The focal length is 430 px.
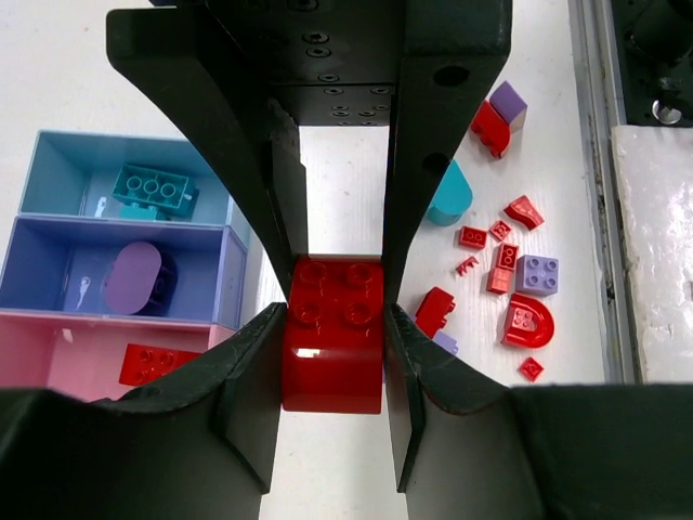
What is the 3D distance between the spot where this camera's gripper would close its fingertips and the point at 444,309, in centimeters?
22.7

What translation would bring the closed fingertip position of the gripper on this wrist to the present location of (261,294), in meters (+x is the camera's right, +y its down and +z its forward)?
(-0.075, 0.009, 0.239)

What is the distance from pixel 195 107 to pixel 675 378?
45.2 centimetres

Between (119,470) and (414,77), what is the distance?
84 mm

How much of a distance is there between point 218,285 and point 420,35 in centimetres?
26.6

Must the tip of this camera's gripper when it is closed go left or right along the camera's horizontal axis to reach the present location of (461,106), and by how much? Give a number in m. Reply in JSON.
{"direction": "right", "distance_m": 0.032}

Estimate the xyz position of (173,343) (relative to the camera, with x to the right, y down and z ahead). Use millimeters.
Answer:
(-154, 68, 369)

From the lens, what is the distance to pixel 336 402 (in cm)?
13.4

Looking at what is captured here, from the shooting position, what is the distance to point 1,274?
1.026 feet

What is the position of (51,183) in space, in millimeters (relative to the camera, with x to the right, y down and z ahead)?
(-253, -70, 355)

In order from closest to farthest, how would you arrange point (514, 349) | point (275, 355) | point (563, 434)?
point (563, 434) → point (275, 355) → point (514, 349)

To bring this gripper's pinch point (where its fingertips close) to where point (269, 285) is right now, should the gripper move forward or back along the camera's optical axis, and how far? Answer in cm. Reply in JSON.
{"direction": "forward", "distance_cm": 24.1}

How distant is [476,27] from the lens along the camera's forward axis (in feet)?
0.26

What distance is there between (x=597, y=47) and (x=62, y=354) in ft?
2.05

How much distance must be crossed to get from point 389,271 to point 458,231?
0.27 metres

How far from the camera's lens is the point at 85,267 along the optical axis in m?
0.38

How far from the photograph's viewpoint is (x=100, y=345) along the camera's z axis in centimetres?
36.9

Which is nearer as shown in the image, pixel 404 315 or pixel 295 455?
pixel 404 315

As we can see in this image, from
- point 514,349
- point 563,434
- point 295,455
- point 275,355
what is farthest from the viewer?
point 514,349

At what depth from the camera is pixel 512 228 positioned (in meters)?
0.41

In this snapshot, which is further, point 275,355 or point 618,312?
point 618,312

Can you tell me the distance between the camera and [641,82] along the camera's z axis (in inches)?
17.51

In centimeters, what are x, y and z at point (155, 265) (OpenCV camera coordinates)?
(-16.3, 0.0, 35.4)

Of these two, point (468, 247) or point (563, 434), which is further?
point (468, 247)

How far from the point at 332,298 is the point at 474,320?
0.28 m

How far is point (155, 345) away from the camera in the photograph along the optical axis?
0.37 metres

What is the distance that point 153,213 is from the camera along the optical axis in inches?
14.42
